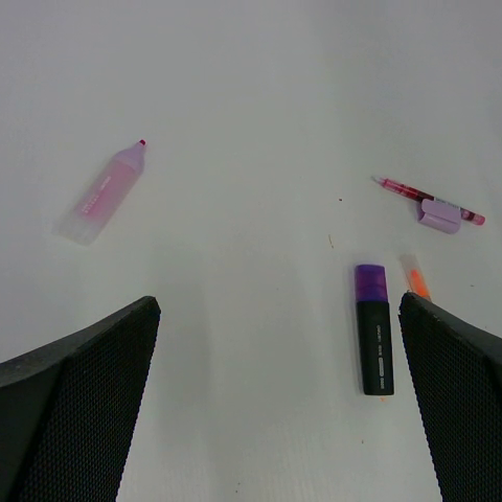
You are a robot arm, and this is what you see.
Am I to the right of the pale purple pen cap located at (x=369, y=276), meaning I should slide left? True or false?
False.

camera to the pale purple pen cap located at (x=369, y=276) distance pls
34.3 cm.

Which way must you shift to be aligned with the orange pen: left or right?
Right.

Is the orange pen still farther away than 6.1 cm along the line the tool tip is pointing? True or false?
True.

